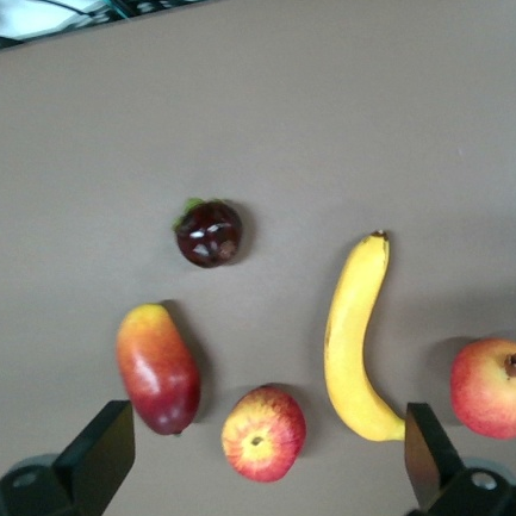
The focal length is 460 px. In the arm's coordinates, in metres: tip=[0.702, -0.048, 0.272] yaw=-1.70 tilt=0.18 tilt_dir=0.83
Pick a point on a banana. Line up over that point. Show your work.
Banana: at (356, 337)
Going straight down, the gripper lands at: (327, 326)
Error right in the picture ≈ 0.024 m
Error up in the picture ≈ -0.009 m
Picture right, in the arm's axes = (cos(yaw), sin(yaw)) = (cos(-1.70), sin(-1.70)) = (-0.129, -0.992)
Picture up, in the arm's axes = (-sin(yaw), cos(yaw)) = (0.992, -0.129)
Move = error right * picture right + error up * picture up = 0.024 * (-0.129, -0.992) + (-0.009) * (0.992, -0.129) = (-0.012, -0.023) m
New position = tip + move = (0.702, -0.048) + (-0.012, -0.023) = (0.690, -0.071) m
Length of the move = sqrt((-0.012)^2 + (-0.023)^2) = 0.026 m
Lined up before moving (within 0.02 m)? 0.026 >= 0.02, so no
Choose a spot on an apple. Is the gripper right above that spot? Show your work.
Apple: at (263, 433)
Going straight down, the gripper lands at: (327, 326)
Error right in the picture ≈ -0.053 m
Error up in the picture ≈ -0.084 m
Picture right, in the arm's axes = (cos(yaw), sin(yaw)) = (cos(-1.70), sin(-1.70)) = (-0.129, -0.992)
Picture up, in the arm's axes = (-sin(yaw), cos(yaw)) = (0.992, -0.129)
Move = error right * picture right + error up * picture up = -0.053 * (-0.129, -0.992) + (-0.084) * (0.992, -0.129) = (-0.076, 0.063) m
New position = tip + move = (0.702, -0.048) + (-0.076, 0.063) = (0.626, 0.015) m
Length of the move = sqrt((-0.076)^2 + 0.063^2) = 0.099 m
Lined up (within 0.02 m)? 0.099 >= 0.02, so no
